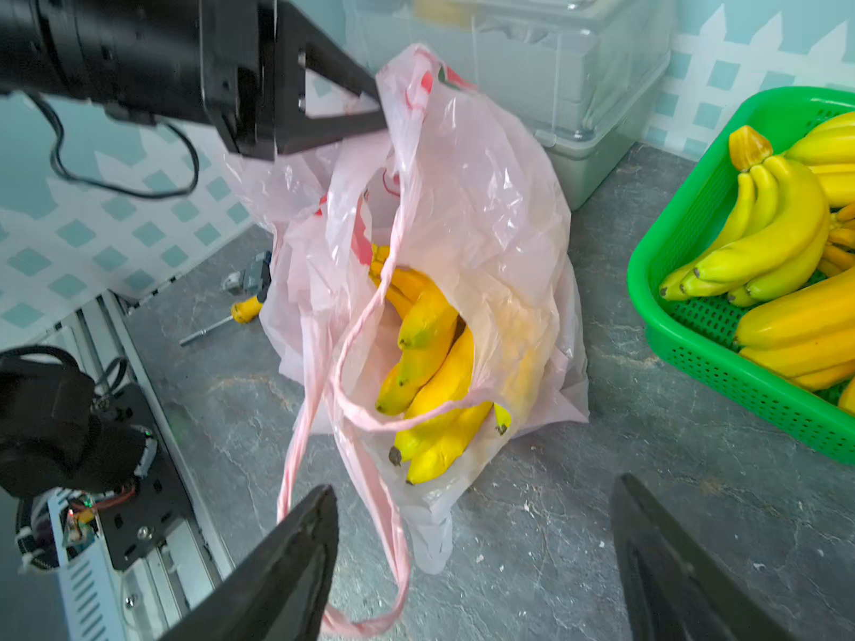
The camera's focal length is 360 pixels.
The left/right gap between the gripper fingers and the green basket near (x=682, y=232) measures 214 millimeters right.
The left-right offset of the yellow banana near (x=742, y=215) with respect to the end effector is 295 millimeters right.
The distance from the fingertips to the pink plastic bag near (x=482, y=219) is 189 millimeters.
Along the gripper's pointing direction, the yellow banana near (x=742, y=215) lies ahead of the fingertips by 333 millimeters.
